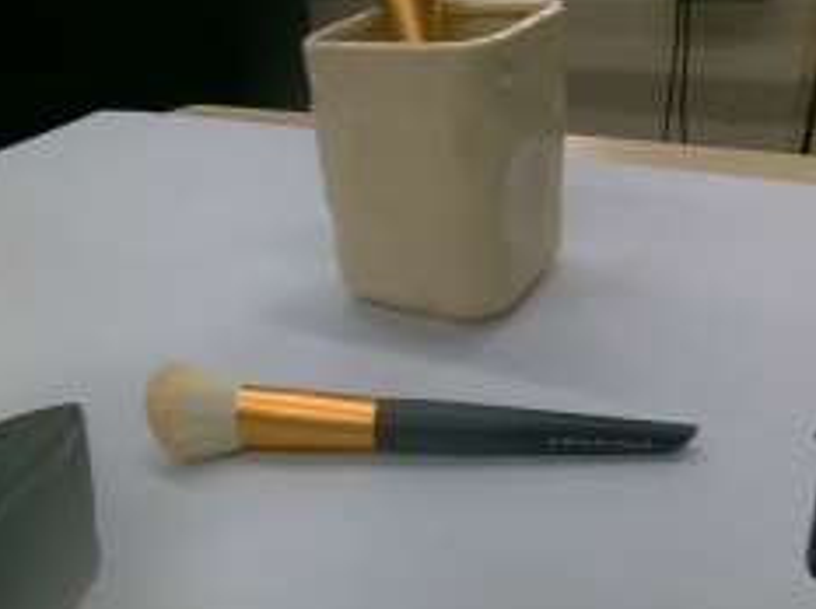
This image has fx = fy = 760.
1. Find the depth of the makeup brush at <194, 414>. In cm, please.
24.6
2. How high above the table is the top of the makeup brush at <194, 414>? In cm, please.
2.6
